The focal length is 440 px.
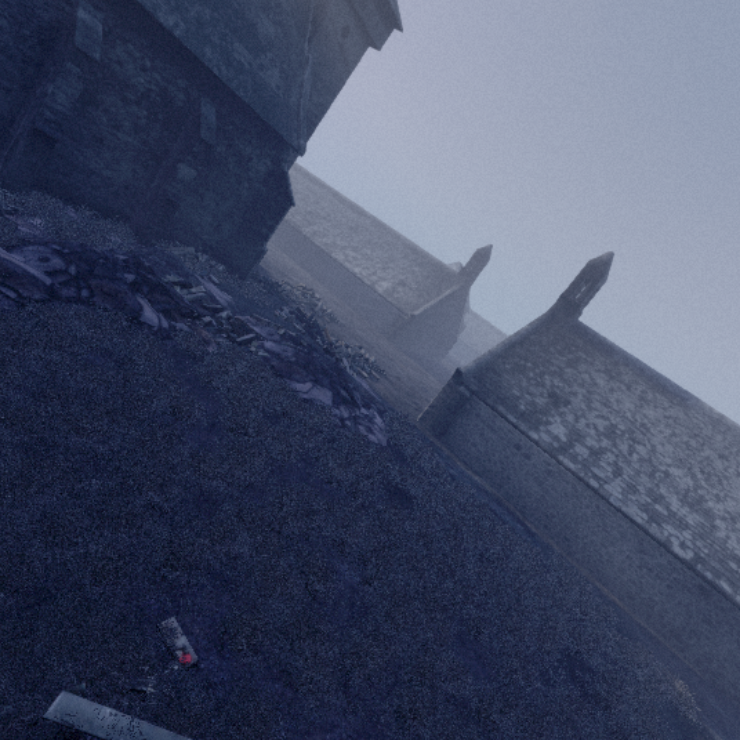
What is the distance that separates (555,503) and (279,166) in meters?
19.4

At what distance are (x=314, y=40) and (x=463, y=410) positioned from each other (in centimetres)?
1867

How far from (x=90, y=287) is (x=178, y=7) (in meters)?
10.5

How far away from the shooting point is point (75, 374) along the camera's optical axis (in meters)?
7.92

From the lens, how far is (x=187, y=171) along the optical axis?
669 inches

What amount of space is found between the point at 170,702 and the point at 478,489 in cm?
1507

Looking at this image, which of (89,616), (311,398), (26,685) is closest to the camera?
(26,685)

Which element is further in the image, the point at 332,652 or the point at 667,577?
the point at 667,577

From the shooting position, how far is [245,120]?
18.4 meters

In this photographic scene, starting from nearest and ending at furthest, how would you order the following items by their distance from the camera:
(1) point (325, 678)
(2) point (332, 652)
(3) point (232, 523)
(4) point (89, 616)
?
(4) point (89, 616), (1) point (325, 678), (2) point (332, 652), (3) point (232, 523)

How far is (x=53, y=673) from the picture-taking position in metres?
3.97

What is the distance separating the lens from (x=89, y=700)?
3.92 metres

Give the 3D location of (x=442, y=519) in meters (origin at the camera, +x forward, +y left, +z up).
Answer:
(12.86, -2.15, -4.38)

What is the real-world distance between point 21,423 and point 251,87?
16460mm

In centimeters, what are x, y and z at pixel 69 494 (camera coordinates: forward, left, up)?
(579, 376, -157)

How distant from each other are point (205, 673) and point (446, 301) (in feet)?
132

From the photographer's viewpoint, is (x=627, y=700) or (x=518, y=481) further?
(x=518, y=481)

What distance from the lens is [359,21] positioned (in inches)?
848

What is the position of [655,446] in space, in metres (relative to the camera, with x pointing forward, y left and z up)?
(19.44, -13.01, -3.48)

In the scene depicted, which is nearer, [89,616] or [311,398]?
[89,616]

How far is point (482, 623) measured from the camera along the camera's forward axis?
8.92 metres

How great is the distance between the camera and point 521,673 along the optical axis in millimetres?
8174

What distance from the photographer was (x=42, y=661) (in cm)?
414
